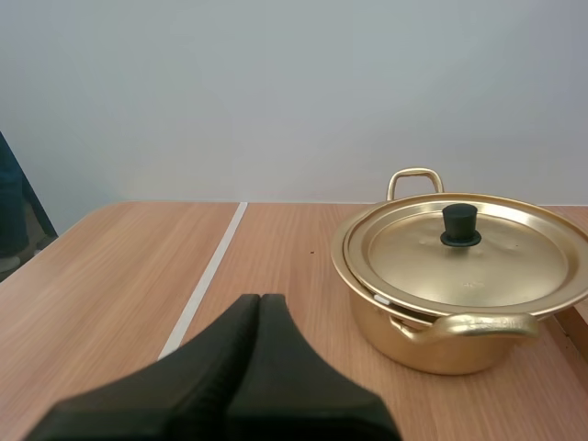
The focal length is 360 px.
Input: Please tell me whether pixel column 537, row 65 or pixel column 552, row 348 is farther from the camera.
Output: That's pixel column 537, row 65.
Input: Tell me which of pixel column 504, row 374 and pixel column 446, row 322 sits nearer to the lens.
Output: It's pixel column 446, row 322.
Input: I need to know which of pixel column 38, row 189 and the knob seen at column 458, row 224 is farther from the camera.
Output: Pixel column 38, row 189, I'd say.
